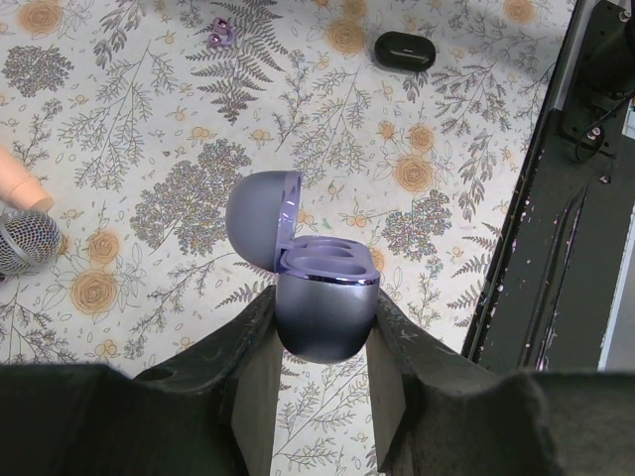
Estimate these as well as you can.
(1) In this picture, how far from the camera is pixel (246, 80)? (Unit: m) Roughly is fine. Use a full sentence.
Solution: Pixel (246, 80) sits 0.45 m from the camera.
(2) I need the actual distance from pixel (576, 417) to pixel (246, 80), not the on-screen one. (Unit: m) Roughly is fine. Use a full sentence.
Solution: In the real scene, pixel (576, 417) and pixel (246, 80) are separated by 0.46 m, point to point.
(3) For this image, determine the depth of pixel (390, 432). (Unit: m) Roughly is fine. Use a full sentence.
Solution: In this image, the depth of pixel (390, 432) is roughly 0.08 m.
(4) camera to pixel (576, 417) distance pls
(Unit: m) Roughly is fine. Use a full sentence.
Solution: The camera depth at pixel (576, 417) is 0.03 m.
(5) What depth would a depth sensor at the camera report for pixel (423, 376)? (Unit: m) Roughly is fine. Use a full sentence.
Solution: From where the picture was taken, pixel (423, 376) is about 0.07 m away.
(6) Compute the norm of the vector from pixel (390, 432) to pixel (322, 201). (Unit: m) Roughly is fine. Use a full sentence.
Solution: A string stretched from pixel (390, 432) to pixel (322, 201) would measure 0.35 m.
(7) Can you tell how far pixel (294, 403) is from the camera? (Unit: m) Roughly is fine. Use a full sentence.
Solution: The distance between the lens and pixel (294, 403) is 0.38 m.
